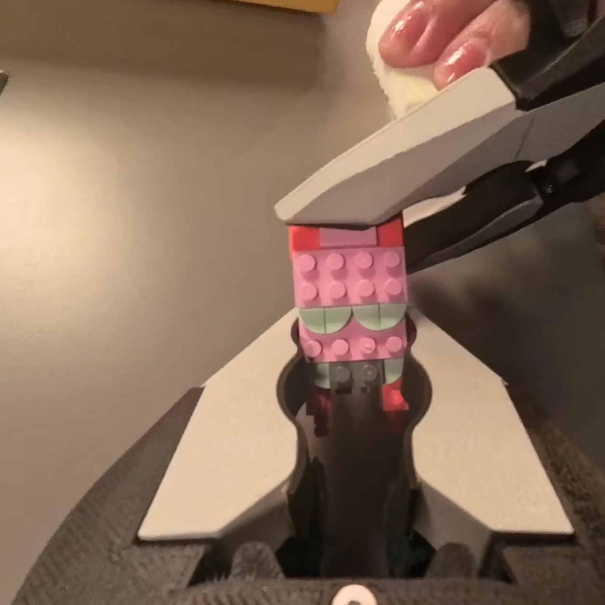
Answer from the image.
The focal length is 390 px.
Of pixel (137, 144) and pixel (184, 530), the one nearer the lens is pixel (184, 530).
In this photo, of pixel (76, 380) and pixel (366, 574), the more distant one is pixel (76, 380).
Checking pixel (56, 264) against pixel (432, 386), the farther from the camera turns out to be pixel (56, 264).
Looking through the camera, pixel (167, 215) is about 8 in away.
